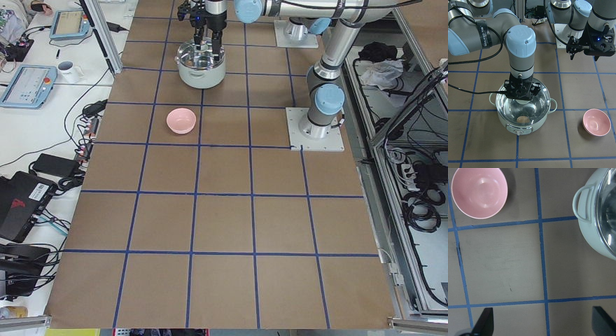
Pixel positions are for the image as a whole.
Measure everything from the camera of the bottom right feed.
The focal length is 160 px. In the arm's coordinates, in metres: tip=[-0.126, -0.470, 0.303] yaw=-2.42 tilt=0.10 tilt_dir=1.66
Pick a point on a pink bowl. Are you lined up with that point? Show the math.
Pink bowl: pixel (479, 192)
Going straight down, the gripper lands at: (539, 253)
Offset right in the picture ≈ -0.157 m
Offset up in the picture ≈ 0.164 m
Picture right, in the arm's axes = (cos(yaw), sin(yaw)) = (cos(-2.42), sin(-2.42)) = (-0.751, -0.661)
Picture up, in the arm's axes = (-sin(yaw), cos(yaw)) = (0.661, -0.751)
Move = offset right * picture right + offset up * picture up = -0.157 * (-0.751, -0.661) + 0.164 * (0.661, -0.751) = (0.226, -0.019) m
New position = tip + move = (-0.126, -0.470) + (0.226, -0.019) = (0.100, -0.489) m
Distance to move = sqrt(0.226^2 + (-0.019)^2) = 0.227 m
Lined up (within 0.02 m)? 0.227 >= 0.02, so no
